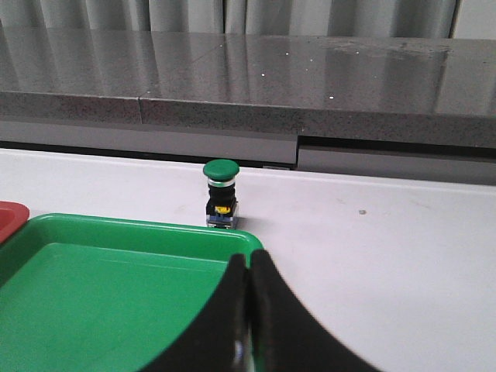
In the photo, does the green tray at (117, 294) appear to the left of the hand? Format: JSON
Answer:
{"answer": true}
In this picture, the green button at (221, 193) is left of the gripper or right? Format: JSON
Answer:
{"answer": "left"}
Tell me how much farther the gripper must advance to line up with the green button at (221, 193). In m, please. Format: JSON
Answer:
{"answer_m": 0.268}
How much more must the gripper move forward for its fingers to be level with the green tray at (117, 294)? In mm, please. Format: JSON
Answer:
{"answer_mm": 185}
